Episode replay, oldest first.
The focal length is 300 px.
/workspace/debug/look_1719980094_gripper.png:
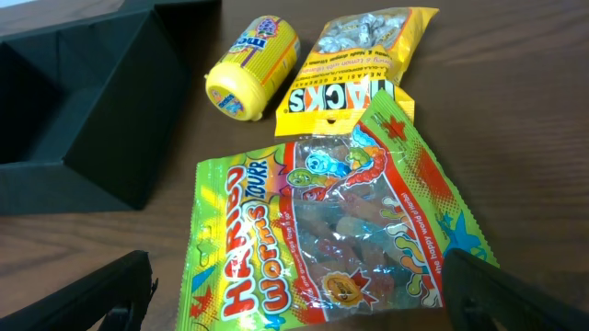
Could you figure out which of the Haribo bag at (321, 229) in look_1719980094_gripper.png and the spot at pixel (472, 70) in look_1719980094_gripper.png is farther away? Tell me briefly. The spot at pixel (472, 70) in look_1719980094_gripper.png is further.
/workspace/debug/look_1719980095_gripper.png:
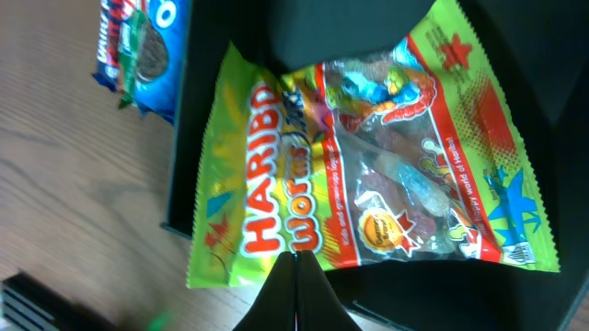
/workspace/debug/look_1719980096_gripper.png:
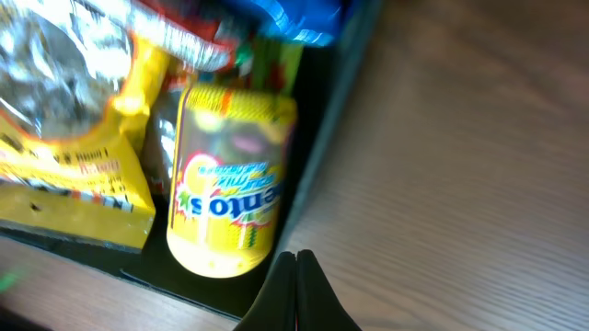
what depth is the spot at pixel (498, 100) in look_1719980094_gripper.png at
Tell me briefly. The camera is 234 mm from the spot at pixel (498, 100) in look_1719980094_gripper.png.
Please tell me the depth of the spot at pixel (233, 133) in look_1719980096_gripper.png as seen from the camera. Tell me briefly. Depth: 127 mm.
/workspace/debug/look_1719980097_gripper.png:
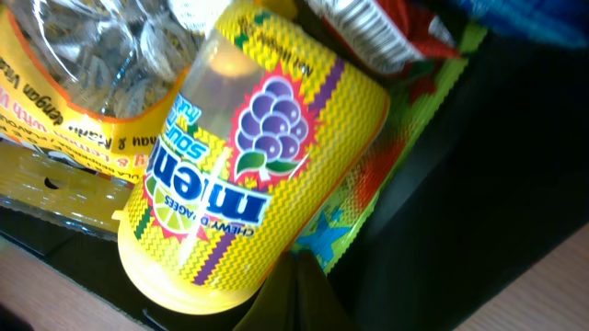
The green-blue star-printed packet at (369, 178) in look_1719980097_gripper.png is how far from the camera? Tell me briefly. Approximately 101 mm.
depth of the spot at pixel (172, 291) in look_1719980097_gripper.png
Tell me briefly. Around 84 mm.
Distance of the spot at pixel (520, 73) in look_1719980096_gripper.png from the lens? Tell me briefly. It's 166 mm away.
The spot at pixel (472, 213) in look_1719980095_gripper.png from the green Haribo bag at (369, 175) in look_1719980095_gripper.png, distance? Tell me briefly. Estimated: 51 mm.
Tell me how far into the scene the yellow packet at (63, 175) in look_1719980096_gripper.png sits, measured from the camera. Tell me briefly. I'd estimate 156 mm.
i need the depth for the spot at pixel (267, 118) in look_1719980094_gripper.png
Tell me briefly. Somewhere near 281 mm.
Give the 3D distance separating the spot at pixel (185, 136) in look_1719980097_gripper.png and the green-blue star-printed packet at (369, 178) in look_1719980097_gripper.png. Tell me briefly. Straight line: 60 mm.
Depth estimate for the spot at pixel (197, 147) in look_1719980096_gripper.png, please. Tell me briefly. 131 mm.
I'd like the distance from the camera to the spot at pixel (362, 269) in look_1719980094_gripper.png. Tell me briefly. Depth: 168 mm.
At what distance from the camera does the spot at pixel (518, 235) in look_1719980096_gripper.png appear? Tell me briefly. It's 203 mm away.
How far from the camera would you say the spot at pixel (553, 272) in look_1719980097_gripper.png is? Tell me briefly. 149 mm or so.
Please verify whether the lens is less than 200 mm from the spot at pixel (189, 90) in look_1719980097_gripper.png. yes
